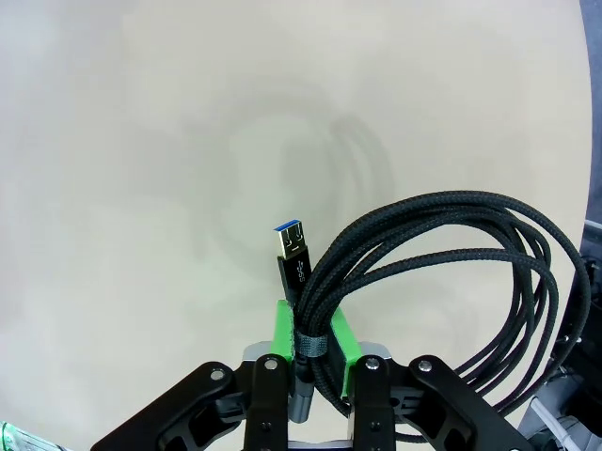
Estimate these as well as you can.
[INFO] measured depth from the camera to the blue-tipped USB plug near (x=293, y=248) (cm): 14.7
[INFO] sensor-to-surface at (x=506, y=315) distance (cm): 27.3
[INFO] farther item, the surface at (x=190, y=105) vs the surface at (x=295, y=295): surface at (x=190, y=105)
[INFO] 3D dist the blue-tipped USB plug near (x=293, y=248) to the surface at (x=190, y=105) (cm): 14.7
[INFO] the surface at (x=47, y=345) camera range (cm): 26.7
